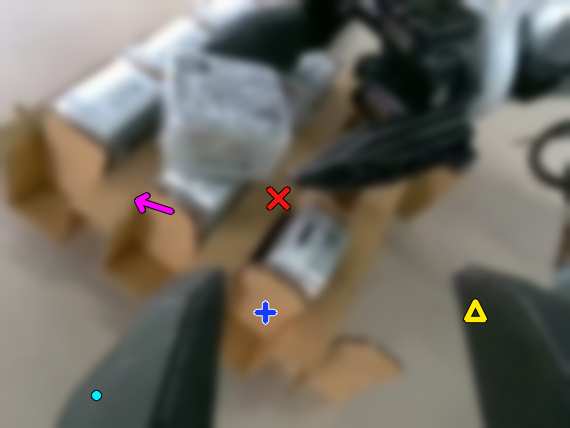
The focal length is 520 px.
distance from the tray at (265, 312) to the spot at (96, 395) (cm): 13.6
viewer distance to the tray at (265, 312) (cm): 19.9
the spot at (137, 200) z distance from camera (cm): 18.8
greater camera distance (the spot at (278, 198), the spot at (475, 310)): spot at (278, 198)
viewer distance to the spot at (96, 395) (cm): 6.4
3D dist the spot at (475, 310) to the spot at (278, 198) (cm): 12.9
